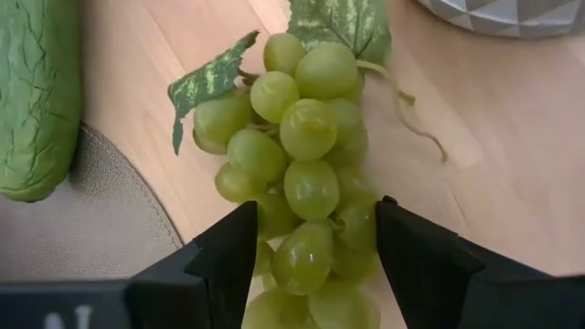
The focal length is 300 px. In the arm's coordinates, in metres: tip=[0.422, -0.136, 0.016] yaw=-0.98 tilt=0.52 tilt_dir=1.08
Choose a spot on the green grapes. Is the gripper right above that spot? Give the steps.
Green grapes: pixel (306, 174)
Spot straight below the gripper: (320, 212)
Offset right in the picture: about -0.001 m
Offset up in the picture: about 0.014 m
Picture right, in the arm's axes = (cos(yaw), sin(yaw)) = (cos(-0.98), sin(-0.98)) = (0.557, -0.830)
Picture up, in the arm's axes = (-sin(yaw), cos(yaw)) = (0.830, 0.557)
Move = offset right * picture right + offset up * picture up = -0.001 * (0.557, -0.830) + 0.014 * (0.830, 0.557) = (0.011, 0.009) m
Goal = tip + move = (0.422, -0.136) + (0.011, 0.009) = (0.433, -0.127) m
Distance to move = sqrt(0.011^2 + 0.009^2) = 0.014 m
Lined up (within 0.02 m)? 0.014 < 0.02, so yes
